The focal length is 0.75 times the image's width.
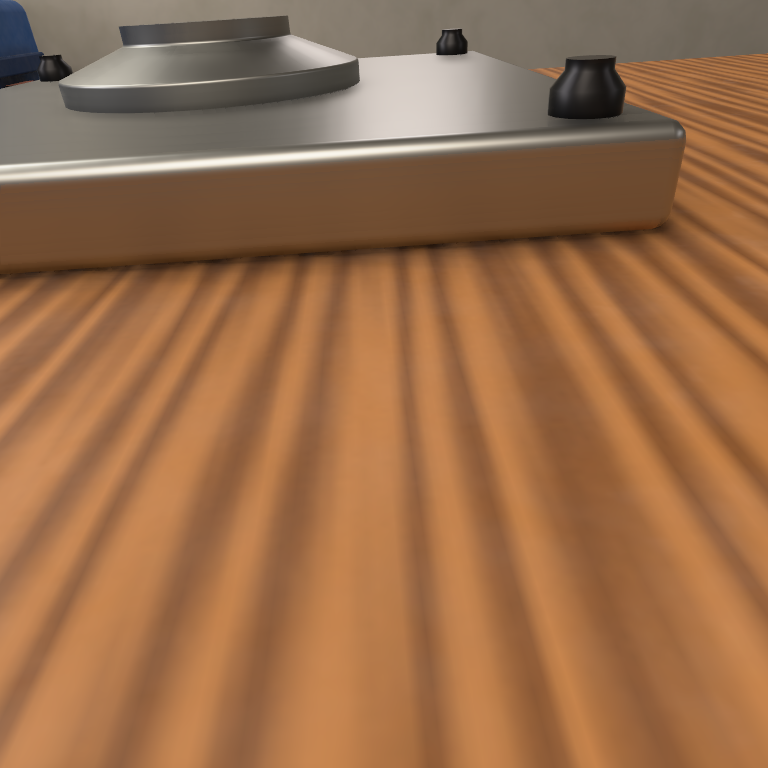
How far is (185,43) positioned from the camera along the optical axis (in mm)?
631

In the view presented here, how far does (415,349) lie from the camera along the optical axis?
12.58 inches

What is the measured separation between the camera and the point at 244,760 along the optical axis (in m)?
0.15

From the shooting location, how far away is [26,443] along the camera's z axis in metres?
0.27

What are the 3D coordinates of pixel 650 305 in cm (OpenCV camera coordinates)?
(15.9, -4.7, 34.9)

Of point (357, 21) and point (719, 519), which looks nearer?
point (719, 519)

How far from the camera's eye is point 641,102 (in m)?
0.98

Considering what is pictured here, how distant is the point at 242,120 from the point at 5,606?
0.45 meters

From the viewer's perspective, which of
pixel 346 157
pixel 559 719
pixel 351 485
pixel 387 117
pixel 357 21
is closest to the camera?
pixel 559 719

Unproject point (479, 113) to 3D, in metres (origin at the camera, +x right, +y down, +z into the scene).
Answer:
(0.078, -0.222, 0.480)

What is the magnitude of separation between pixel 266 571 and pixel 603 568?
0.367 ft

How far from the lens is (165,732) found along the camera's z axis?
155 millimetres

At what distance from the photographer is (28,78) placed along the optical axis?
2.56m

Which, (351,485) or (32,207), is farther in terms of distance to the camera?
(32,207)

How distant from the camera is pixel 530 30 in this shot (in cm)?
404.5

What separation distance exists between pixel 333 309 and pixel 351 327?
29 mm

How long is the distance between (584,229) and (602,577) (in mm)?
325

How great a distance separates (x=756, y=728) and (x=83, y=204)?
461 millimetres

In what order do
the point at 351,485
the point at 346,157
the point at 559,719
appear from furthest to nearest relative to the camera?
the point at 346,157 > the point at 351,485 > the point at 559,719

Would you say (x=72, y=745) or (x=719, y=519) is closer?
(x=72, y=745)

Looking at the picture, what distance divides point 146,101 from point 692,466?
1.974 ft

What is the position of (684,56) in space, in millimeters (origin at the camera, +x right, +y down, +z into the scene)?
(2147, -2340, 4179)

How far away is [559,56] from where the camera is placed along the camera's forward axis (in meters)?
4.14
